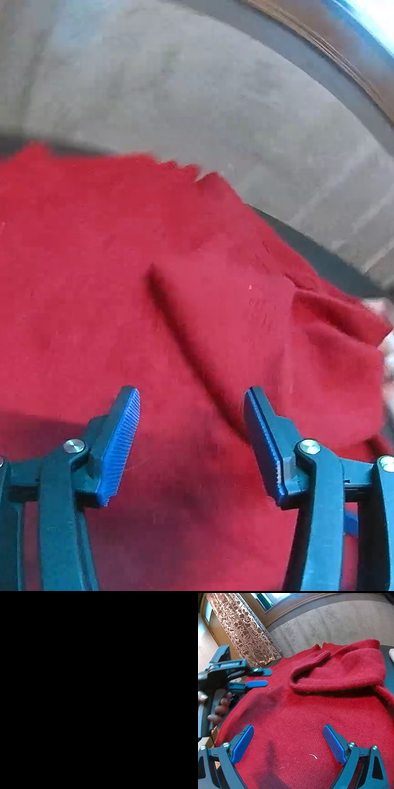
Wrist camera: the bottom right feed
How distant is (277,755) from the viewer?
10.2cm

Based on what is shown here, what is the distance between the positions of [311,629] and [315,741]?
0.66m

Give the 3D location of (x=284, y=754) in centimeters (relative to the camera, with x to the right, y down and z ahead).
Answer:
(-1.4, 8.2, 10.1)

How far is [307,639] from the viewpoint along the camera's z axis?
60.9 centimetres

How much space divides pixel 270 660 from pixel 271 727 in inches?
25.43

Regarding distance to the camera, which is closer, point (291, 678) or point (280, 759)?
point (280, 759)

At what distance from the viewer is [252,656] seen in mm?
717

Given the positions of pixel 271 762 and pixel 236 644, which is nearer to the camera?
pixel 271 762

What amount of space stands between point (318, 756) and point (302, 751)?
2.1cm

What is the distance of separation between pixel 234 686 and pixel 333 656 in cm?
25.8

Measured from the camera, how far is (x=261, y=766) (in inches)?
3.64

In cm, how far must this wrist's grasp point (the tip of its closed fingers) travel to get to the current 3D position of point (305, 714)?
3.0

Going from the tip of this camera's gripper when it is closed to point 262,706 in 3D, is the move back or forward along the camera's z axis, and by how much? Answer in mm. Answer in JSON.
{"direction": "forward", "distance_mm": 78}

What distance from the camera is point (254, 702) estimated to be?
23.0 centimetres

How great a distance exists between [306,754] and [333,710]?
0.234 feet

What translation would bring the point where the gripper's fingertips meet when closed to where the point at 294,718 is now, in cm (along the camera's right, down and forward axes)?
(0.8, -0.2, 2.0)

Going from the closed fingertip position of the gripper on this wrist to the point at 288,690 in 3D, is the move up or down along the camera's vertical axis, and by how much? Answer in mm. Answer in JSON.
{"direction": "up", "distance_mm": 47}

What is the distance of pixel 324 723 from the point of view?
117 millimetres

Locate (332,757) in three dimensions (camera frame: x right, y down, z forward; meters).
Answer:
(0.041, 0.070, 0.077)

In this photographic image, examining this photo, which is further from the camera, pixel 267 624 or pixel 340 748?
pixel 267 624

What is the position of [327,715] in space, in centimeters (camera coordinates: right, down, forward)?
(4.6, 3.4, 12.4)

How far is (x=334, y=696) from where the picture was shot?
0.469 ft

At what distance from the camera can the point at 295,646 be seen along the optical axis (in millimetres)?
686

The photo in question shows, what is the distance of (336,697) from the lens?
140 mm

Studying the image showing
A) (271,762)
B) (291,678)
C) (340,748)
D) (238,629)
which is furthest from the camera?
(238,629)

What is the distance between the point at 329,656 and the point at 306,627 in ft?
1.56

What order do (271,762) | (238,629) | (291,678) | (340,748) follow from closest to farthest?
(340,748), (271,762), (291,678), (238,629)
